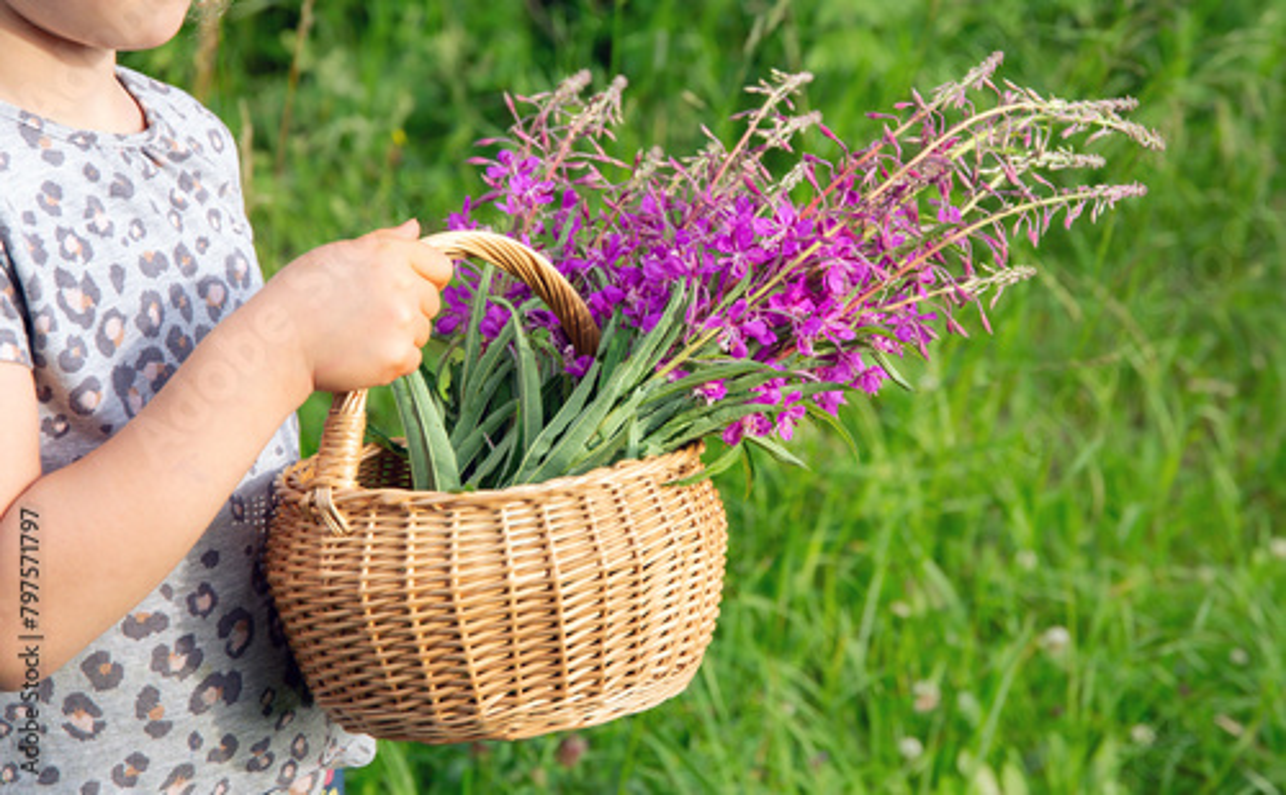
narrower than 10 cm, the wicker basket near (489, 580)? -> no
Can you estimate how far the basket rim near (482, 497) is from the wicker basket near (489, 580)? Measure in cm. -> Roughly 3.7 cm.
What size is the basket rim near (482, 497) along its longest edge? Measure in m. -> About 0.196 m.
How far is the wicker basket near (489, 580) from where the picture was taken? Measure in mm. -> 844 mm.
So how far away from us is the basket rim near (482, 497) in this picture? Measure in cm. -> Somewhere near 84.8 cm.
